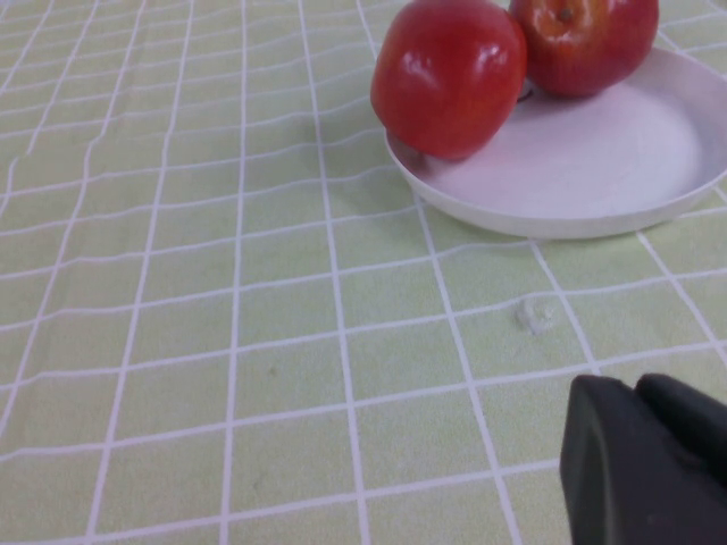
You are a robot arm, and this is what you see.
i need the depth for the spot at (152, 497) Roughly 0.256 m.
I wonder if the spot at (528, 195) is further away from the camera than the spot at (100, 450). Yes.
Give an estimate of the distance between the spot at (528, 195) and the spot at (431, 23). Roughly 0.099 m.
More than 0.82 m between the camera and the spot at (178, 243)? No.
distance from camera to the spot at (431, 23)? Roughly 0.343 m.
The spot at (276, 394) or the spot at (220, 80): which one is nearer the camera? The spot at (276, 394).
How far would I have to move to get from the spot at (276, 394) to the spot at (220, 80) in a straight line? Roughly 0.312 m.
